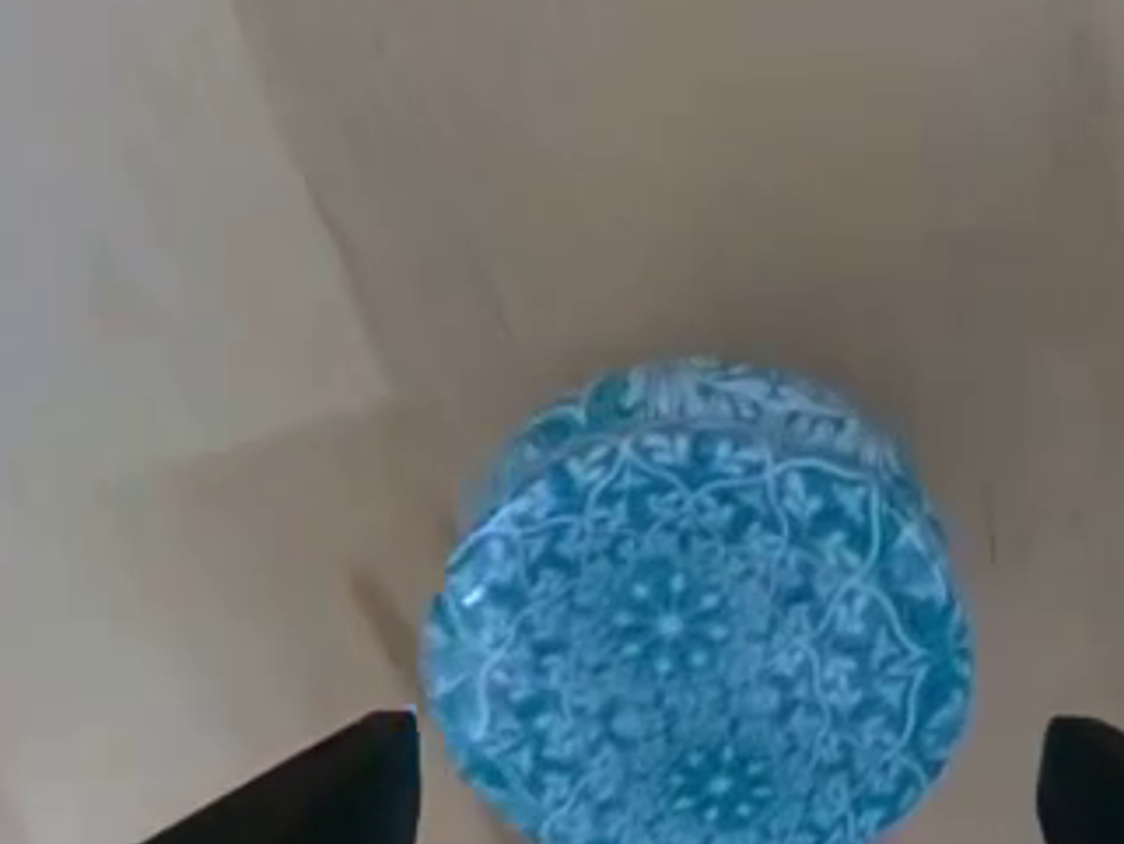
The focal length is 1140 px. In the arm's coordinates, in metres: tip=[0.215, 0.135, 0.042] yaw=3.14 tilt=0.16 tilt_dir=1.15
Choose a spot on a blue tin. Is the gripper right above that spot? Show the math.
Blue tin: pixel (702, 625)
Going straight down, the gripper lands at: (745, 702)
Gap right in the picture ≈ -0.005 m
Gap up in the picture ≈ 0.009 m
Picture right, in the arm's axes = (cos(yaw), sin(yaw)) = (cos(3.14), sin(3.14)) = (-1.000, 0.002)
Picture up, in the arm's axes = (-sin(yaw), cos(yaw)) = (-0.002, -1.000)
Move = gap right * picture right + gap up * picture up = -0.005 * (-1.000, 0.002) + 0.009 * (-0.002, -1.000) = (0.005, -0.009) m
New position = tip + move = (0.215, 0.135) + (0.005, -0.009) = (0.220, 0.126) m
Length of the move = sqrt(0.005^2 + (-0.009)^2) = 0.010 m
Lined up (within 0.02 m)? 0.010 < 0.02, so yes
